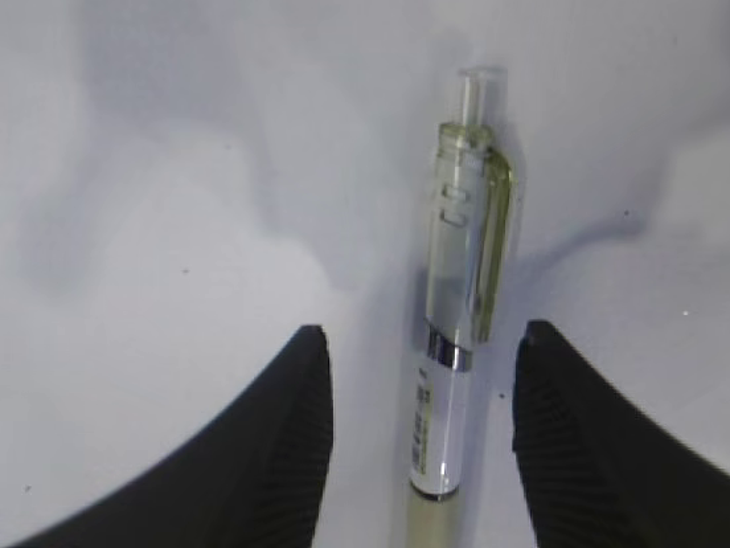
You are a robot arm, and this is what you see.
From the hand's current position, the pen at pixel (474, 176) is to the right.
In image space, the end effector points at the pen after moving up.
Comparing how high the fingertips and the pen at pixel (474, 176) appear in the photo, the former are lower.
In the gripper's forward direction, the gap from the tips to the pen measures 0.019 meters.
